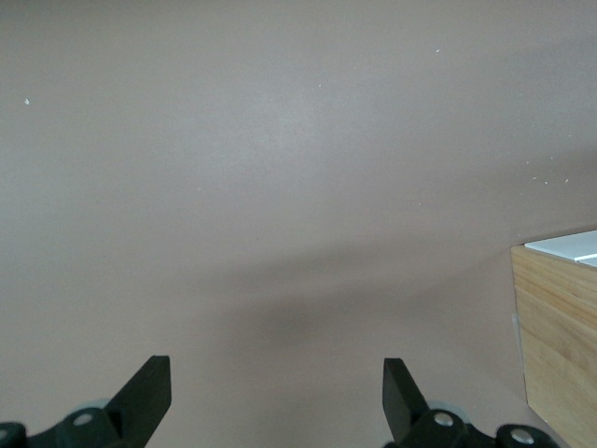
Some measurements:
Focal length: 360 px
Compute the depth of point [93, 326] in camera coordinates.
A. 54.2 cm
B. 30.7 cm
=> A.
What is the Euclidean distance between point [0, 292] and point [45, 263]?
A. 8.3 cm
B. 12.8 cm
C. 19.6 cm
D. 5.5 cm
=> A.
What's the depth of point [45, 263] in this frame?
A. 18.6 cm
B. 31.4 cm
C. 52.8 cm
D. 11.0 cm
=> C.
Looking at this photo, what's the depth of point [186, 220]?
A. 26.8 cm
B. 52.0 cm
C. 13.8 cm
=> B.
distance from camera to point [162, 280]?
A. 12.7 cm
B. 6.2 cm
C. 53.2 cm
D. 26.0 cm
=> C.
